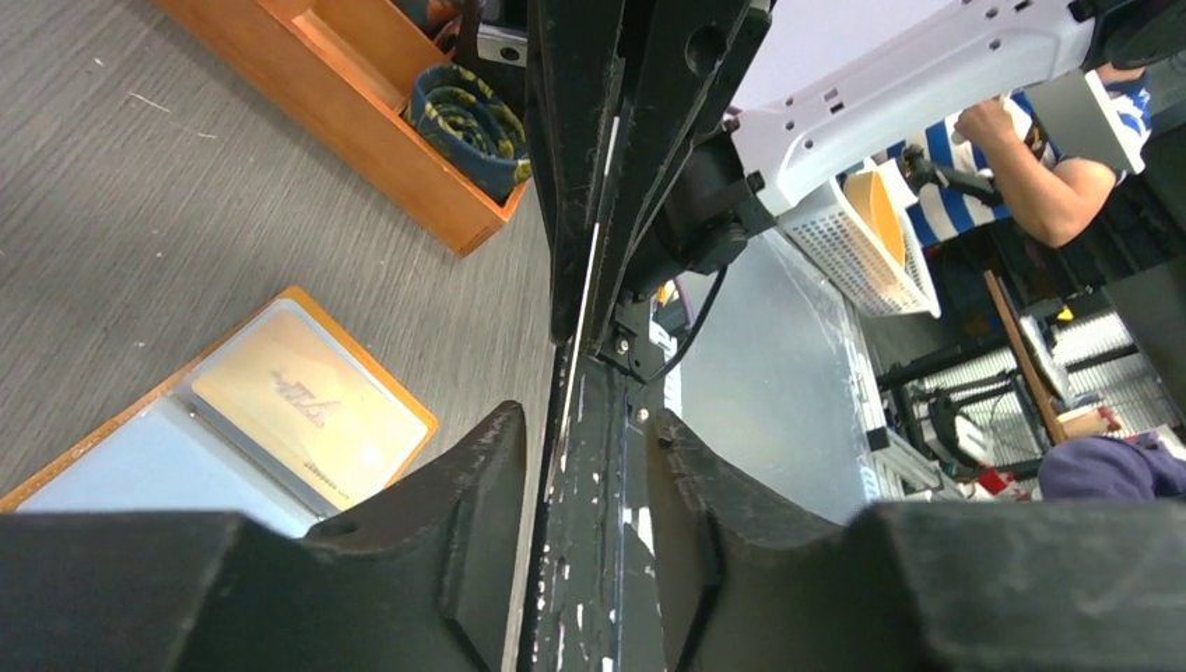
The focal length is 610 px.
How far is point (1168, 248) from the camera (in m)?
3.485
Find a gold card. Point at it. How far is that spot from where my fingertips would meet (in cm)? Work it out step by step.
Where the fingertips would meet: pixel (582, 412), depth ≈ 14.9 cm
Gold card: pixel (343, 427), depth ≈ 27.9 cm
Forward = object depth − fingertip depth = 27.9 − 14.9 = 13.0 cm
Right of the fingertips ≈ -11.3 cm
Down from the fingertips ≈ 2.3 cm
Total distance = √(forward² + right² + down²) = √(13.0² + (-11.3)² + 2.3²) = 17.4 cm
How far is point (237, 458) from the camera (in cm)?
24.7
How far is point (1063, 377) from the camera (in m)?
2.604
